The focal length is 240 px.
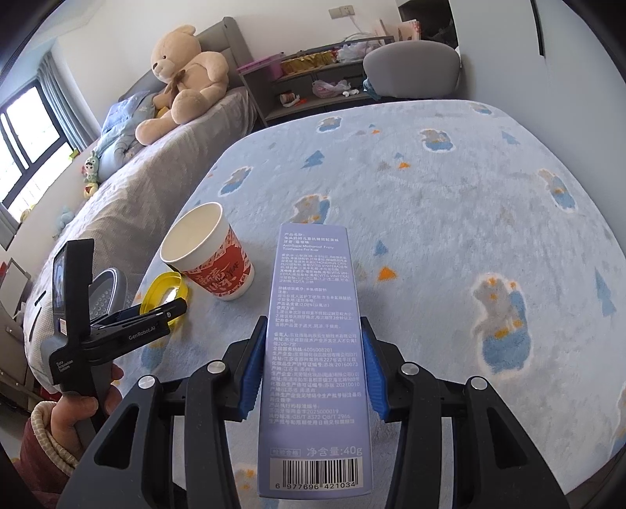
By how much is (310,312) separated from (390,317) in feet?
0.29

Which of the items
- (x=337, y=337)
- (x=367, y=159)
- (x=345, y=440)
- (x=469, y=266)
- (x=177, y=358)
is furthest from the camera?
(x=367, y=159)

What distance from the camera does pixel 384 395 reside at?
0.220ft

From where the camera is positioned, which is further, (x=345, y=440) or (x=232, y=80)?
(x=232, y=80)

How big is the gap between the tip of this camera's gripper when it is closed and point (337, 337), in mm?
28

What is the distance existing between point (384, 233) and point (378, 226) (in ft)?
0.04

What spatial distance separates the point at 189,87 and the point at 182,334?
165.4 centimetres

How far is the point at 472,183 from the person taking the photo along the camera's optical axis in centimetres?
23.1

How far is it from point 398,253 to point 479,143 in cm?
26.7

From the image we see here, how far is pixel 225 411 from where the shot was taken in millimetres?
61

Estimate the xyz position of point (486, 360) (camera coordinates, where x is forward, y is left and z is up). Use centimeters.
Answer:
(12.8, -12.3, -7.0)

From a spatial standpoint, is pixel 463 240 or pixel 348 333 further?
pixel 463 240

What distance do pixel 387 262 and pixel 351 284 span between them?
0.10m

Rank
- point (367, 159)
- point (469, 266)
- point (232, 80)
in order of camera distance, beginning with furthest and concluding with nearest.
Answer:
point (232, 80)
point (367, 159)
point (469, 266)

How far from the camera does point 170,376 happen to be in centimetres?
19.7

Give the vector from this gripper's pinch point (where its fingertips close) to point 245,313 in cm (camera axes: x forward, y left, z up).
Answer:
(9.0, 6.6, -1.2)

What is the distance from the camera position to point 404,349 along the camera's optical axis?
15.6 cm

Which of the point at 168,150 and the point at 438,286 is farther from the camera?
the point at 168,150

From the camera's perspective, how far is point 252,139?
0.53m

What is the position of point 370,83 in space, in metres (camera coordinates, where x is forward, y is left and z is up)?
(0.719, -0.218, 0.685)

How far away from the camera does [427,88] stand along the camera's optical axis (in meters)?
0.62

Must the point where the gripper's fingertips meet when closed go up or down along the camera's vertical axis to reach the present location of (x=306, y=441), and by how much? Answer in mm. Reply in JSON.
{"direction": "down", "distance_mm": 26}

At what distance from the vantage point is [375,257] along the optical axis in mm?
214

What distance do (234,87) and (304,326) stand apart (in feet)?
6.00

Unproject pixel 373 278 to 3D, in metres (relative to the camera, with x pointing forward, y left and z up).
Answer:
(0.201, -0.051, -0.013)

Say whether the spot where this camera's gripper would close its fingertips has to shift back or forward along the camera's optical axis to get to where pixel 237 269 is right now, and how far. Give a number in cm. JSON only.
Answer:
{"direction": "forward", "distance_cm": 8.7}

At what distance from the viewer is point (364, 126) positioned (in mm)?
396
